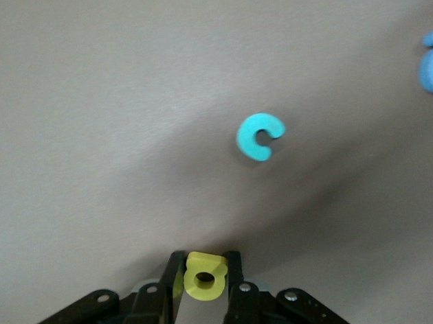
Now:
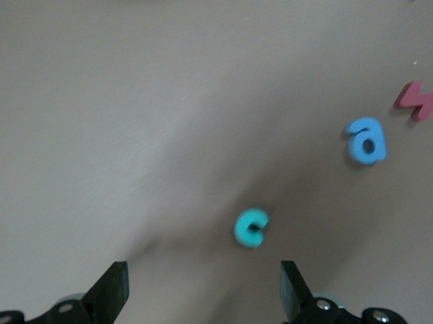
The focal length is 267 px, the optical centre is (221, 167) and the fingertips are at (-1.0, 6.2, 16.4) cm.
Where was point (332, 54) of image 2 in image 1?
out of view
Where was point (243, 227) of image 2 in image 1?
[249, 132]
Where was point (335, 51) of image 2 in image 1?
out of view
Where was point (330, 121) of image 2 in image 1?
[406, 23]
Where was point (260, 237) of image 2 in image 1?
[268, 151]
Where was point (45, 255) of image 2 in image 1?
out of view
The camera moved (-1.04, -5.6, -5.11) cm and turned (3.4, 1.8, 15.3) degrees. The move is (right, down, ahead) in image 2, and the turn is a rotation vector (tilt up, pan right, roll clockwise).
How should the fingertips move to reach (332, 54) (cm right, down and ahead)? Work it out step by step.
Same point in image 1: out of view, so can't triangulate
Estimated depth ≈ 19.6 cm
Right of the camera ≈ 8.3 cm
Down from the camera ≈ -8.4 cm
Offset = (right, down, depth) − fingertips = (8.3, -8.4, 19.6) − (-1.0, 6.2, 16.4) = (9.3, -14.6, 3.2) cm
Would the fingertips close on that exact spot? no
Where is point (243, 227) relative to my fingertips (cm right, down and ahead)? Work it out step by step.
Same point in image 1: (249, 132)
Lens distortion: small
Without the rotation = (249, 132) rotated by (-3.4, -1.8, -15.3) degrees = (232, 143)
Parallax in y = 143 − 227 = -84 px
Pixels from centre = 143 − 167 = -24 px
Depth = (focal length × move down − pixels from centre × move ahead) / parallax = (267 × (-5.6) − (-24) × (-5.11)) / (-84) = (-1495.2 − 122.64) / (-84) = -1617.84 / (-84) = 19.3 cm
Right of the camera = (x − centre x) × depth / focal length = (243 − 221) × 19.3 / 267 = 1.6 cm
Down from the camera = (y − centre y) × depth / focal length = (227 − 167) × 19.3 / 267 = 4.3 cm
Offset = (right, down, depth) − fingertips = (1.6, 4.3, 19.3) − (-1.0, 6.2, 16.4) = (2.6, -1.9, 2.9) cm
Would the fingertips close on that exact spot? no
